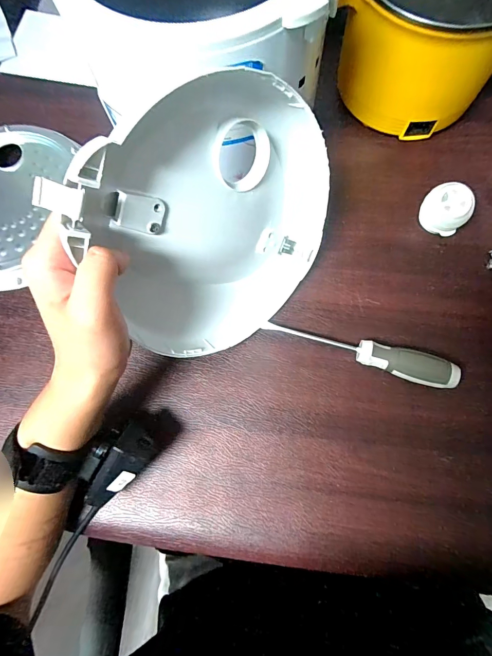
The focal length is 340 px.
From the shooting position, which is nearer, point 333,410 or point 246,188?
point 246,188

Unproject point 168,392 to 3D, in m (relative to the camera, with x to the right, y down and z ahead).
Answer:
(-0.074, 0.061, 0.332)

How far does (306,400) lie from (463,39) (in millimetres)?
350

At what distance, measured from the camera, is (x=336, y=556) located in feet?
0.948

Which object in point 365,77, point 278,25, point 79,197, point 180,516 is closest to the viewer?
point 79,197

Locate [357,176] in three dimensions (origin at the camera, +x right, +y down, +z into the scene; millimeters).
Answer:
(127, -172, 385)

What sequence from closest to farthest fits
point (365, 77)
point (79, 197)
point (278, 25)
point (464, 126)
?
point (79, 197) < point (278, 25) < point (365, 77) < point (464, 126)

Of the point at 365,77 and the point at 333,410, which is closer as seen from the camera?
the point at 333,410

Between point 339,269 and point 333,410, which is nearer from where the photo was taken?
point 333,410

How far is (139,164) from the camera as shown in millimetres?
213

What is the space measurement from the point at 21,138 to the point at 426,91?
44.8 cm

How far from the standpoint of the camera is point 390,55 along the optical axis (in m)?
0.329

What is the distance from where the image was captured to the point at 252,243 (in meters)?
0.308

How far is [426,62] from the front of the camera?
32.2 cm

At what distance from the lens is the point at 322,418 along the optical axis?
32.0 cm

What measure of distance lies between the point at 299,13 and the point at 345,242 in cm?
19.8

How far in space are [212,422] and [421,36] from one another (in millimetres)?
401

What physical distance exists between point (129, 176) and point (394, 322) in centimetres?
27.0

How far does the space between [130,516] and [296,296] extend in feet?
0.837

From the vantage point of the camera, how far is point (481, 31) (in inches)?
11.18

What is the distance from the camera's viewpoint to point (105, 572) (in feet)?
1.318

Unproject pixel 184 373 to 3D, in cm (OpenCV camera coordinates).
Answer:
(-5.9, 4.4, 33.6)

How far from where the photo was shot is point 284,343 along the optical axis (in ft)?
1.113
